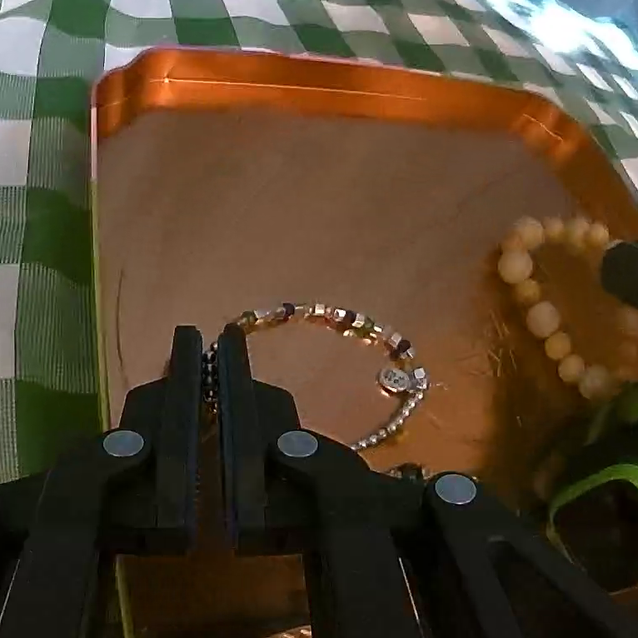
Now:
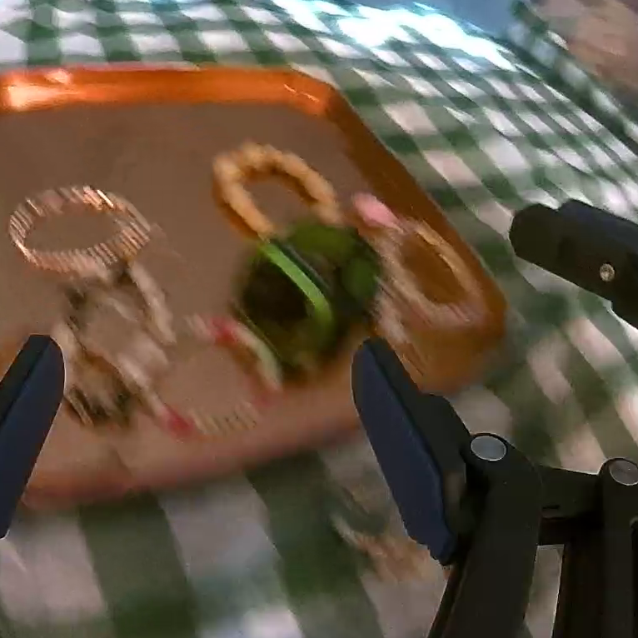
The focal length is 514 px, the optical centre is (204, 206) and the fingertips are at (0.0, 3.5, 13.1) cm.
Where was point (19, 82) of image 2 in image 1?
[175, 65]
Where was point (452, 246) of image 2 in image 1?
out of view
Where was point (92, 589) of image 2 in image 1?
out of view
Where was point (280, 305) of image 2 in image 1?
[622, 515]
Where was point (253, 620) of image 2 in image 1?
out of view
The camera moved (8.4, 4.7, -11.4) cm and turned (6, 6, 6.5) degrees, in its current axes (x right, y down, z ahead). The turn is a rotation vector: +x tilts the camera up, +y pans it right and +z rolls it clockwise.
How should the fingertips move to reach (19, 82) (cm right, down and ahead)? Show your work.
In image 1: (175, 65)
Lens distortion: too large to triangulate
Depth by eye ≈ 30.8 cm
Right of the camera ≈ -11.9 cm
Down from the camera ≈ -8.0 cm
From the fingertips = (right, down, depth) - fingertips = (-11.9, -8.0, 30.8) - (0.0, 3.5, 13.1) = (-11.9, -11.5, 17.7) cm
Between the fingers? no
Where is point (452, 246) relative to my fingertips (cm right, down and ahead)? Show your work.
In image 1: out of view, so can't triangulate
Depth by eye ≈ 25.9 cm
Right of the camera ≈ 13.6 cm
Down from the camera ≈ 2.2 cm
From the fingertips = (right, down, depth) - fingertips = (13.6, 2.2, 25.9) - (0.0, 3.5, 13.1) = (13.6, -1.3, 12.8) cm
Between the fingers? no
